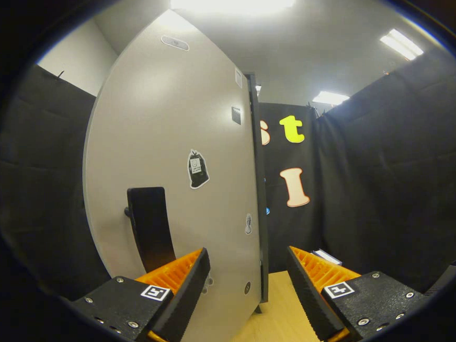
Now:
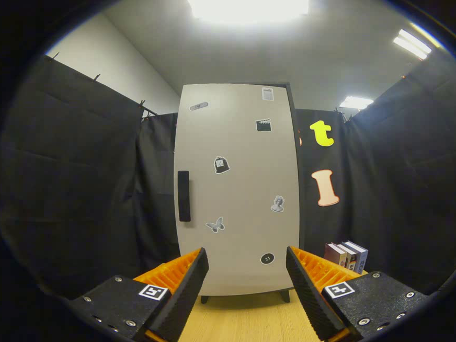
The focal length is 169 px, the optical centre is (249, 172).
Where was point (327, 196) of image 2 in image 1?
[296, 196]
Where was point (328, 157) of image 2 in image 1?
[298, 154]
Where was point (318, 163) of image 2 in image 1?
[286, 161]
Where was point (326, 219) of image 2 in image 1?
[295, 221]
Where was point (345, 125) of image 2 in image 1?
[318, 121]
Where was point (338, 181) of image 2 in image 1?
[308, 181]
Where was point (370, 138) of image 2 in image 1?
[344, 136]
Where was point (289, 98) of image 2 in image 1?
[251, 90]
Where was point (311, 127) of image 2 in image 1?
[281, 122]
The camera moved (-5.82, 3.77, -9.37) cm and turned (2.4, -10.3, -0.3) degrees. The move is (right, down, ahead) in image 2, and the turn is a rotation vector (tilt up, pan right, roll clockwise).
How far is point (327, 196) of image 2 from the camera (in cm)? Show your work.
Match in image 1: (296, 196)
Lens distortion: too large to triangulate
Estimated depth ≈ 109.6 cm
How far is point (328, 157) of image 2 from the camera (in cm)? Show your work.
Match in image 1: (298, 154)
Lens distortion: too large to triangulate
Estimated depth ≈ 113.5 cm
